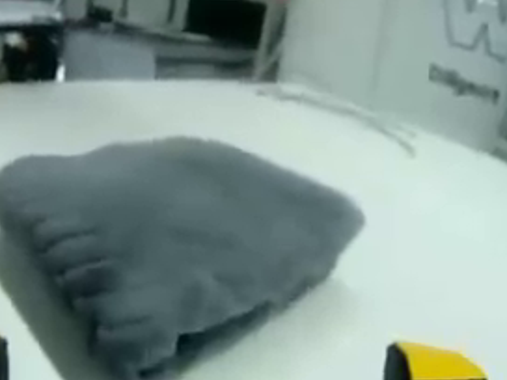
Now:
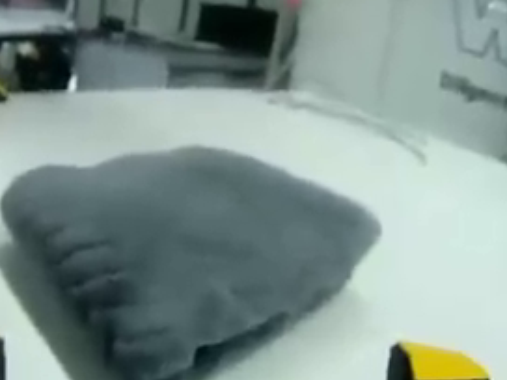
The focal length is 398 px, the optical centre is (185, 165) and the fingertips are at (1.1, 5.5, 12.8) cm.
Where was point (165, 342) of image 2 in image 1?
[146, 329]
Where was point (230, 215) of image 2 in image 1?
[215, 205]
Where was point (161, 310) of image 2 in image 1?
[142, 297]
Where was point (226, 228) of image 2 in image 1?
[211, 218]
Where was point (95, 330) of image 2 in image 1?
[81, 318]
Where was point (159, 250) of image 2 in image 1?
[145, 239]
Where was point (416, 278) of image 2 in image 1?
[403, 269]
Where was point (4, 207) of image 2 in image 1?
out of view
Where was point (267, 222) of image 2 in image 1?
[252, 212]
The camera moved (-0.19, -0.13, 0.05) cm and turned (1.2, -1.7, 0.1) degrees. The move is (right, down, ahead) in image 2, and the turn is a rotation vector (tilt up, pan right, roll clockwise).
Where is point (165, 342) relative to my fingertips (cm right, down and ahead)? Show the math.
Same point in image 1: (146, 329)
Lens distortion: too large to triangulate
Depth ≈ 13.9 cm
Right of the camera ≈ -0.7 cm
Down from the camera ≈ 6.6 cm
Offset = (right, down, depth) − fingertips = (-0.7, 6.6, 13.9) − (1.1, 5.5, 12.8) = (-1.8, 1.1, 1.1) cm
Between the fingers? maybe
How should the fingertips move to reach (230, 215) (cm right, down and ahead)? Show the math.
Same point in image 1: (215, 205)
Lens distortion: small
With the camera's turn undone = (215, 205) rotated by (-1.2, 1.7, -0.1) degrees = (227, 213)
Parallax in x = 227 − 230 = -3 px, too small to triangulate
Depth ≈ 21.4 cm
Right of the camera = (x − centre x) × depth / focal length = (230 − 185) × 21.4 / 398 = 2.4 cm
Down from the camera = (y − centre y) × depth / focal length = (215 − 165) × 21.4 / 398 = 2.7 cm
Offset = (right, down, depth) − fingertips = (2.4, 2.7, 21.4) − (1.1, 5.5, 12.8) = (1.3, -2.8, 8.6) cm
Between the fingers? no
